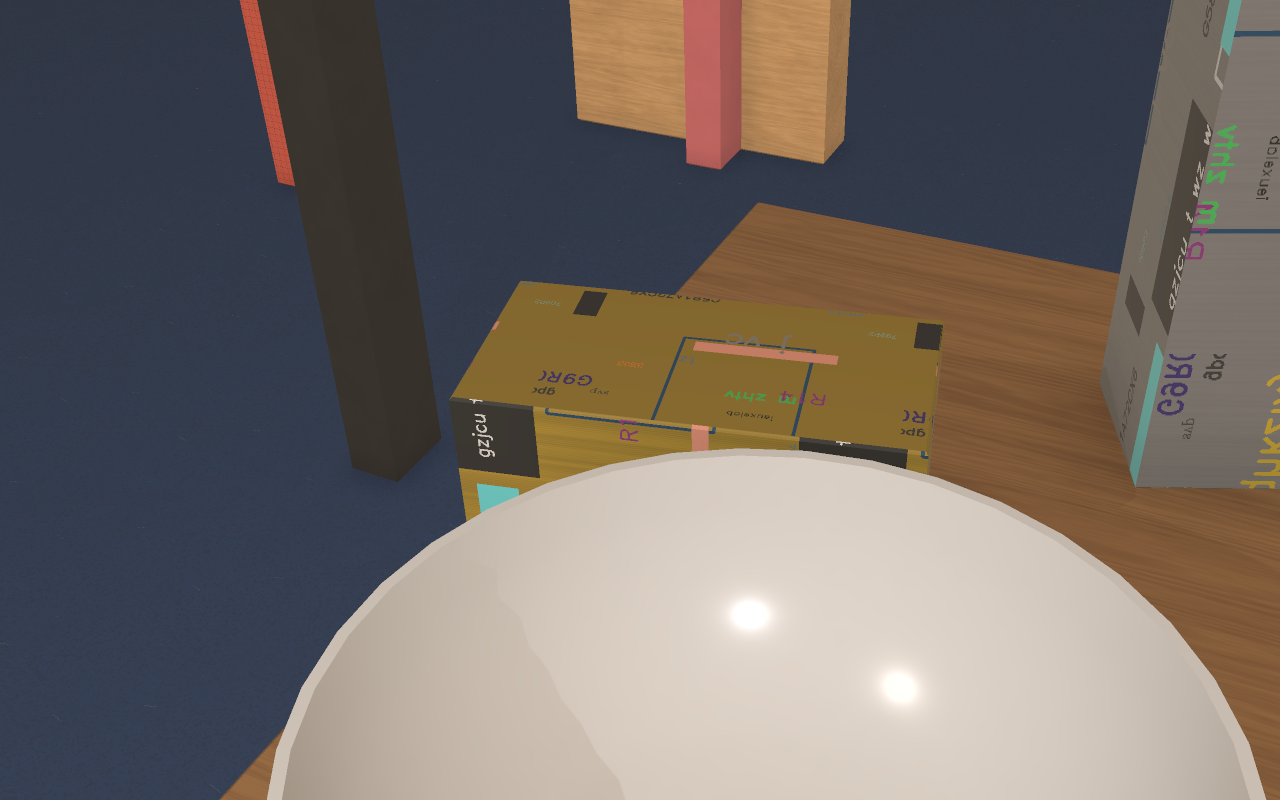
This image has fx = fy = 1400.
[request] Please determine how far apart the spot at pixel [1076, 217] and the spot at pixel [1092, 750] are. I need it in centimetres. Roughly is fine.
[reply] 207 centimetres
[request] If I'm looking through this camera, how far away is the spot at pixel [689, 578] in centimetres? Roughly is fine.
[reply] 37 centimetres
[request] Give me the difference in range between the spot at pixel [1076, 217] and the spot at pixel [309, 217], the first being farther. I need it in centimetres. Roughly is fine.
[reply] 68 centimetres
